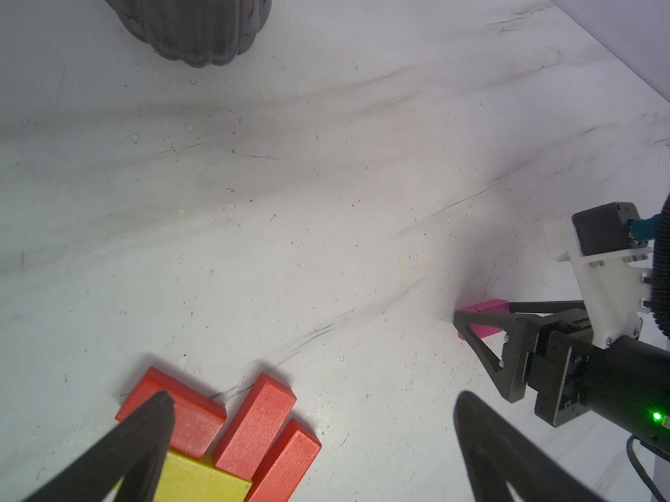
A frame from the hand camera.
I want to know how far the red blocks at <257, 422> is from the camera.
(A) 1.1 inches (B) 2.2 inches (C) 4.1 inches (D) 7.8 inches
D
which way to nudge the arm for the red blocks at <257, 422>, left or right
(A) left (B) right
A
To line the tool tip up with the red blocks at <257, 422>, do you move up or down in the image?
(A) down (B) up
A
